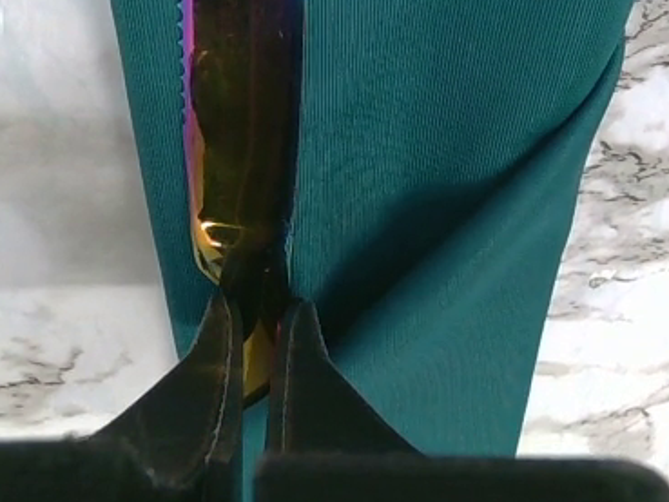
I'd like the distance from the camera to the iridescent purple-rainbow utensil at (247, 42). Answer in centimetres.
11.2
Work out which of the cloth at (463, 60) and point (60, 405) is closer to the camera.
cloth at (463, 60)
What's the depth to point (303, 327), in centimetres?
12.4
